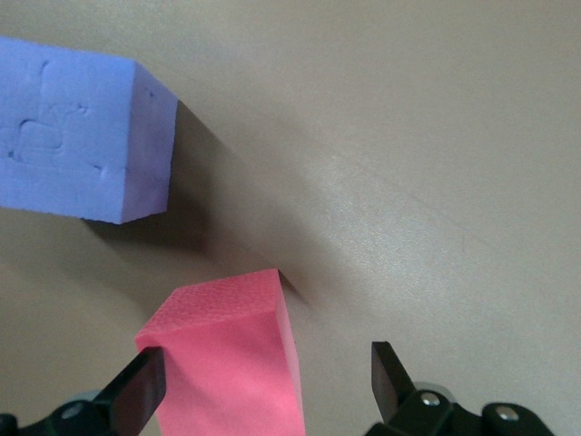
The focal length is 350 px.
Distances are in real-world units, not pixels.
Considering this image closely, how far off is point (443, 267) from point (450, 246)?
0.013 m

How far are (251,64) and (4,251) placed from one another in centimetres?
16.9

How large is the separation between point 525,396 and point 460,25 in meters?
0.222

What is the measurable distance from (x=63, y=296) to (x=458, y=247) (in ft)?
0.744

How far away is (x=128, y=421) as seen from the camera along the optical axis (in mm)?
115

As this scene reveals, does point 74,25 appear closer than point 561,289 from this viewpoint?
Yes

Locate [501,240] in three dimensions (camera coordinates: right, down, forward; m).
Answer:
(0.121, 0.012, 0.201)

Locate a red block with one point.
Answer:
(228,364)

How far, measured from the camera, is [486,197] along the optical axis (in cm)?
19.8

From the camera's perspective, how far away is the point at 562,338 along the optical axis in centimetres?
21.1

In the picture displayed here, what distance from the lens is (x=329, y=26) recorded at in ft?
0.599

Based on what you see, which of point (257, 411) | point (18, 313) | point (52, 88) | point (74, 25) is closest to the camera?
point (52, 88)

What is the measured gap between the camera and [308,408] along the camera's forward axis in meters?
0.211

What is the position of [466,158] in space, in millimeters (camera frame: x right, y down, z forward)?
(96, -34, 194)

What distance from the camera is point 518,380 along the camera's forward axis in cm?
21.4

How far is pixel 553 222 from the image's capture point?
201mm

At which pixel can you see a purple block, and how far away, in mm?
[82, 136], 126 mm

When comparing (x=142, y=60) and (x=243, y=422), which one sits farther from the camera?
(x=142, y=60)

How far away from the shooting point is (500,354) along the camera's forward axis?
21.1cm
